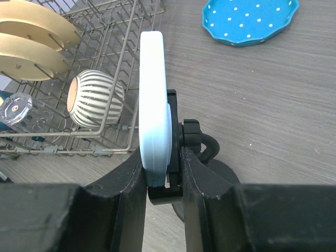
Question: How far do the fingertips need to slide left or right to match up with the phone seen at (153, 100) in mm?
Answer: left by 4 mm

